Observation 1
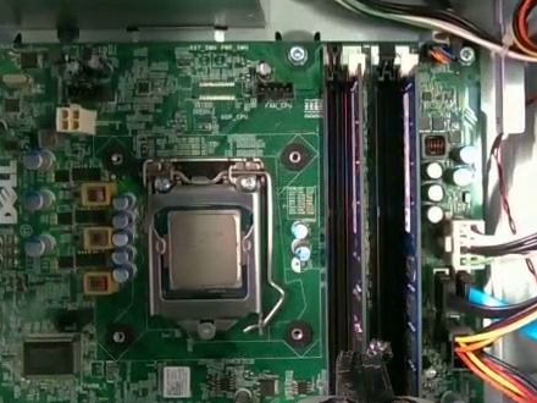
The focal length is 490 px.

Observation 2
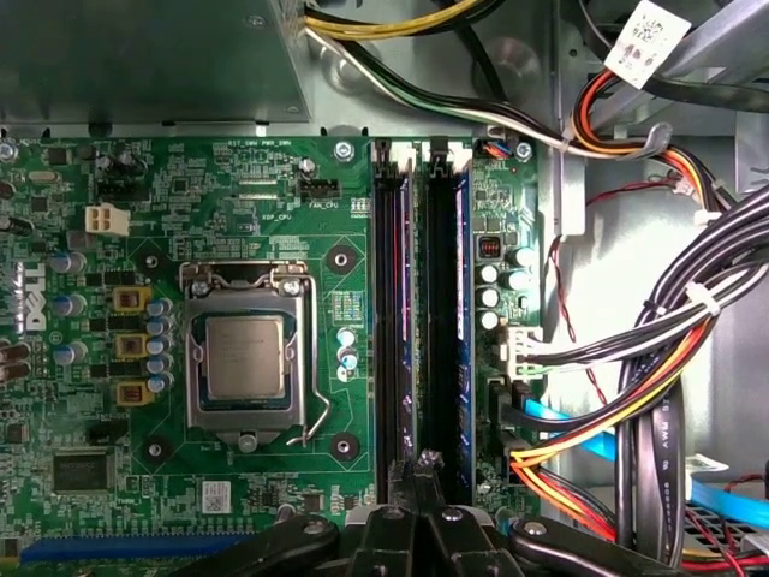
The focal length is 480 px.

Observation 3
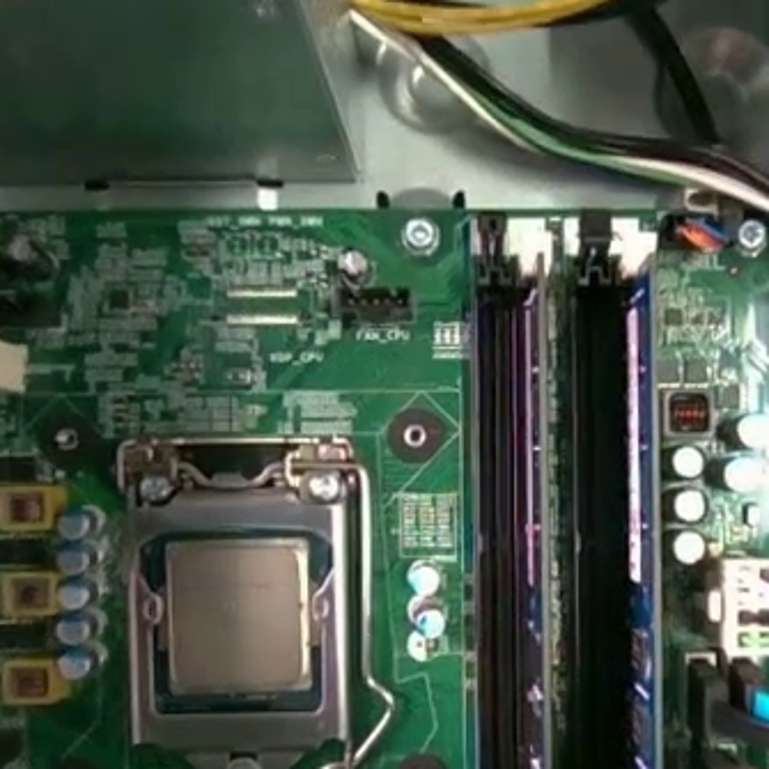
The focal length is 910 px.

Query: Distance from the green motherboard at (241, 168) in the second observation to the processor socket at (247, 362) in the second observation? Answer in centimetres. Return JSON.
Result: {"value_cm": 7.7}
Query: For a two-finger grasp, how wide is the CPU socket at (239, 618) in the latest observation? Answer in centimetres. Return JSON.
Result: {"value_cm": 5.0}
